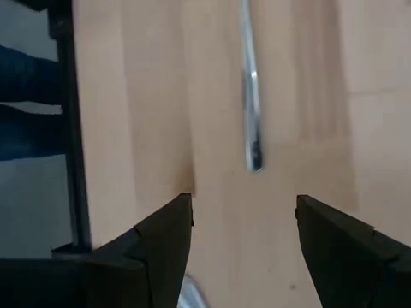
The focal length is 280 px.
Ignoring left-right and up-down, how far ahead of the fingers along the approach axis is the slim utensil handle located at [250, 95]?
Around 2.7 inches to go.

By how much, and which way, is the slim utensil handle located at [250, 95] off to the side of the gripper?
My estimate is 0.3 inches to the right.

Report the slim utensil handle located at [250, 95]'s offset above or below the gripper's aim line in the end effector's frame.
Just 1.2 inches up.

